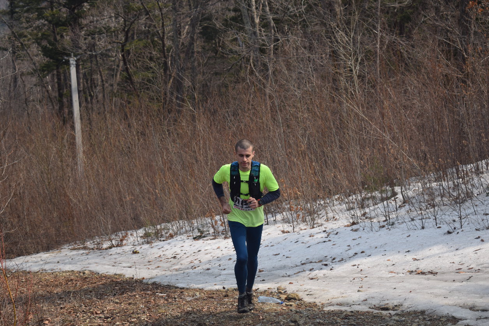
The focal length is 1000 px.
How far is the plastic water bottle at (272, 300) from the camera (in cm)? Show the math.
Edge pixels: (257, 300), (283, 302)
Real size ≈ 30.7 cm
Size in pixels = √((283 − 257)² + (302 − 300)²) = 26 px
Depth = focal length × real size ÷ size in pixels = 1000 × 30.7 ÷ 26 = 1180.8 cm
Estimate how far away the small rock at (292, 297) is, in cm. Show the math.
Edge pixels: (285, 298), (301, 298)
Real size ≈ 19.2 cm
Size in pixels = 301 − 285 = 16 px
Depth = focal length × real size ÷ size in pixels = 1000 × 19.2 ÷ 16 = 1200.0 cm
